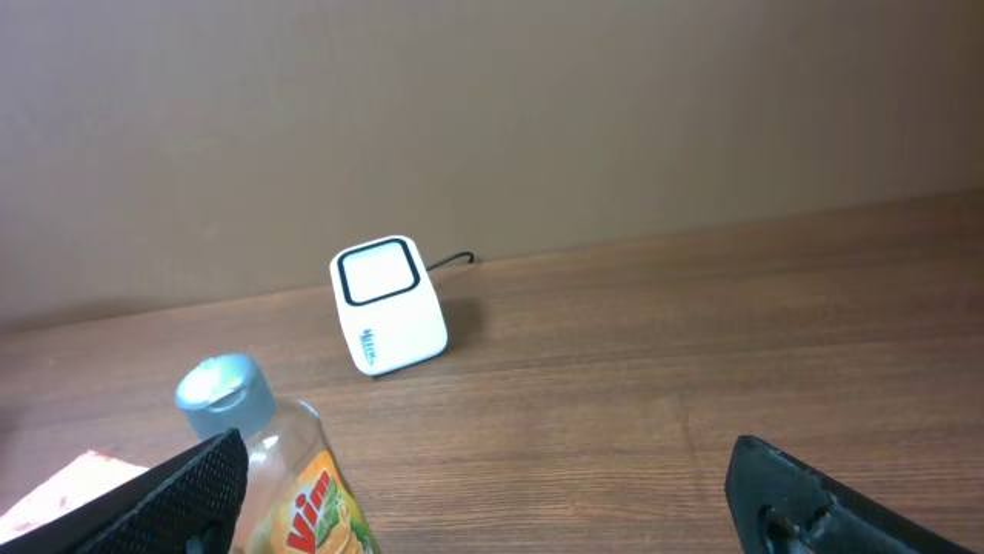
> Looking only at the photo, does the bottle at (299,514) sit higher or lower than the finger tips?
Lower
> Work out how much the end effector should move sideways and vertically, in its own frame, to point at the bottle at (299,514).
Left 0.079 metres and down 0.105 metres
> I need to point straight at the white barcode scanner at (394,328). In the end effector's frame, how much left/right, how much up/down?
Left 0.086 metres and down 0.158 metres
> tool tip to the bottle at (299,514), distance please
About 0.151 metres
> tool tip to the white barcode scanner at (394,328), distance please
About 0.364 metres
